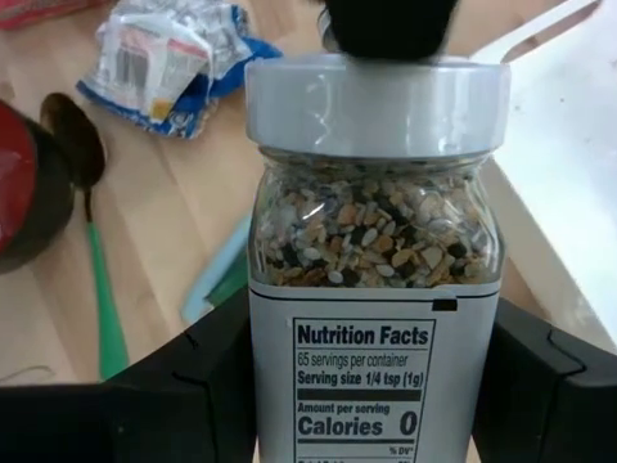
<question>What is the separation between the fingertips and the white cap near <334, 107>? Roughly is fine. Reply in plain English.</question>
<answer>The gap from the gripper tips to the white cap near <334, 107> is around 7 centimeters.</answer>
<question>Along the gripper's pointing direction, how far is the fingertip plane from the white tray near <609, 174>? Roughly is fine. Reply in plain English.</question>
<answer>The forward distance from the fingertips along the gripper's axis to the white tray near <609, 174> is 16 centimeters.</answer>
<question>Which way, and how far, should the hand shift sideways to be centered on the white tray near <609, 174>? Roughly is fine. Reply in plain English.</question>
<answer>Measured sideways from the fingers, the position of the white tray near <609, 174> is 17 centimeters right.</answer>
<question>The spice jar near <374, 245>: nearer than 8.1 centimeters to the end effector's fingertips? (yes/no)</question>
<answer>Yes.</answer>
